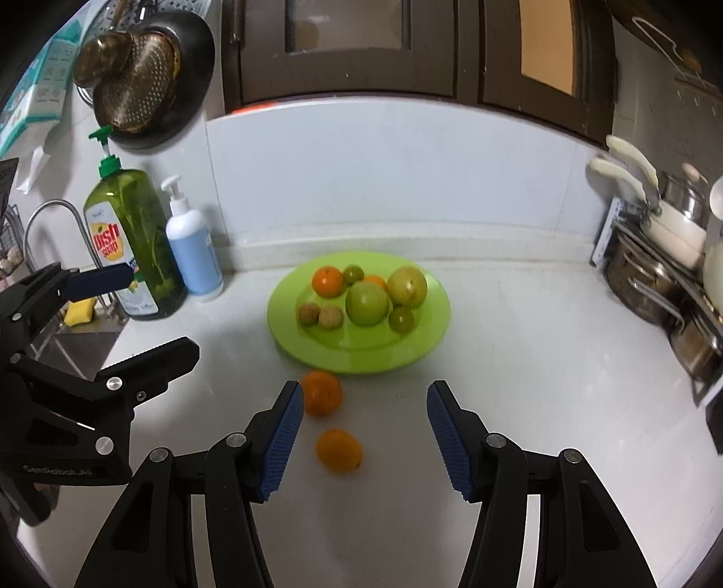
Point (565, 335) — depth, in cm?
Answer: About 31.1 cm
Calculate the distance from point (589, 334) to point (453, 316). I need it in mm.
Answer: About 221 mm
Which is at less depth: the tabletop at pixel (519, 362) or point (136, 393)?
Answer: Point (136, 393)
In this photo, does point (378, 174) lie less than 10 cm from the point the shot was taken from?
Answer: Nope
